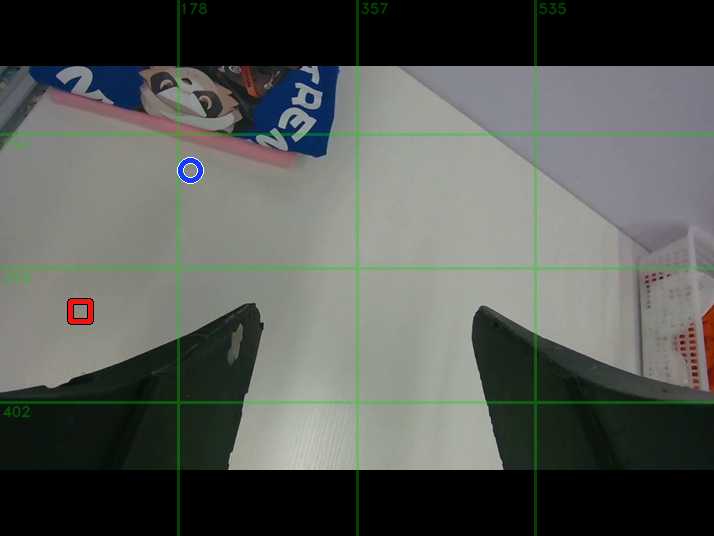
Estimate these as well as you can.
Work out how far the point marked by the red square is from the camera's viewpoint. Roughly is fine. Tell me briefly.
The point marked by the red square sits about 29 cm away.

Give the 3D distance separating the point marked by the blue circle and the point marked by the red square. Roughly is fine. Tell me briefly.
I'd say 16 cm.

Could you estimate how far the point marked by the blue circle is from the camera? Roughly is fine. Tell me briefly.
That's 36 cm.

